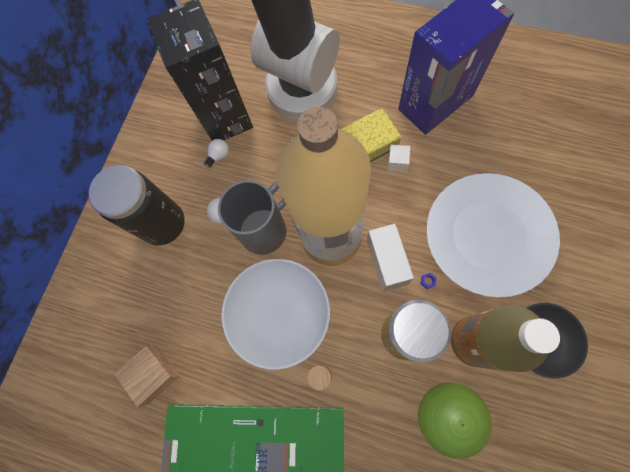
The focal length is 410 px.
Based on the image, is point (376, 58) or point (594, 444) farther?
point (376, 58)

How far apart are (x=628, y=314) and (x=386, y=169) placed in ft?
1.240

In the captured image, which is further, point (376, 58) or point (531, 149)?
point (376, 58)

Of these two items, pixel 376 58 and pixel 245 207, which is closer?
pixel 245 207

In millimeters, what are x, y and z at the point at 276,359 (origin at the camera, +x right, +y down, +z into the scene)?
(-51, 163, 547)

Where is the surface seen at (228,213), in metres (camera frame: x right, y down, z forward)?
(-0.114, -0.030, 0.549)

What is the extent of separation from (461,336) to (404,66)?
43.5 cm

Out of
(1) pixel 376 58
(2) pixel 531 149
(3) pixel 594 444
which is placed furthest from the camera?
(1) pixel 376 58

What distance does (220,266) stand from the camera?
60.6cm

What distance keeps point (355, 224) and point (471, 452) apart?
28.6cm

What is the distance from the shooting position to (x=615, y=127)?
0.621 m

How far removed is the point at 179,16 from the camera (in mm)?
498

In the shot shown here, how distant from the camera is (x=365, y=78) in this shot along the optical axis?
26.54 inches

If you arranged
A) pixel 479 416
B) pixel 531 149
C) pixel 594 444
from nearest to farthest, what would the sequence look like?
pixel 479 416 → pixel 594 444 → pixel 531 149

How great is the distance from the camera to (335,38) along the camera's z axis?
1.852 ft

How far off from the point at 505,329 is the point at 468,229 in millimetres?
216

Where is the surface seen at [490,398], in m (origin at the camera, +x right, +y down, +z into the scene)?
(0.225, 0.209, 0.533)

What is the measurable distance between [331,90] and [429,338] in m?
0.396

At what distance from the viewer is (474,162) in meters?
0.622

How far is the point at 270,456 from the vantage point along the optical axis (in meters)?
0.516

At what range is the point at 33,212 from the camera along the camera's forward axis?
0.682 metres

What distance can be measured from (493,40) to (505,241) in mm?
264

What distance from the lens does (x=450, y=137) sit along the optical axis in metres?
0.635
